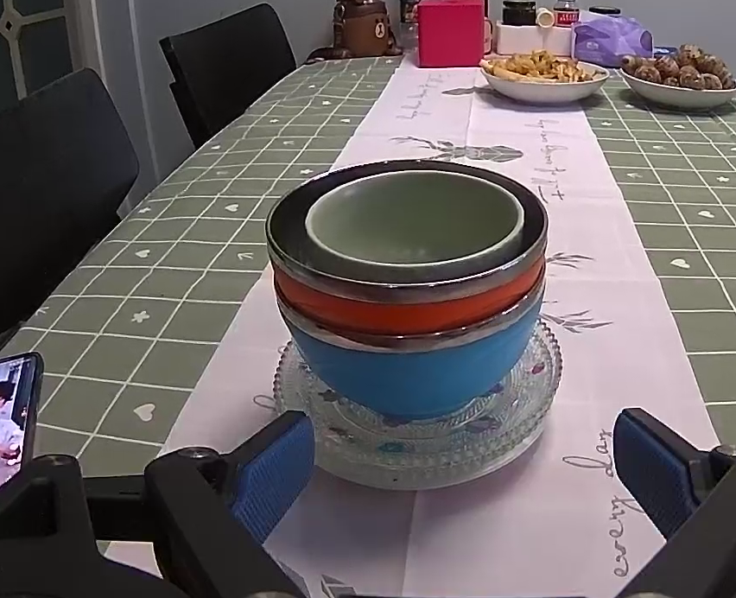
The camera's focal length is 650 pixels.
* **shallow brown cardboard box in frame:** false
* **3D distance between pixel (421, 421) and the blue bowl located at (412, 373) (centimeters):** 4.2
* **steel-rimmed orange bowl pixel:** (408, 308)
* **far object pixel (232, 206) vs the pink box:** pink box
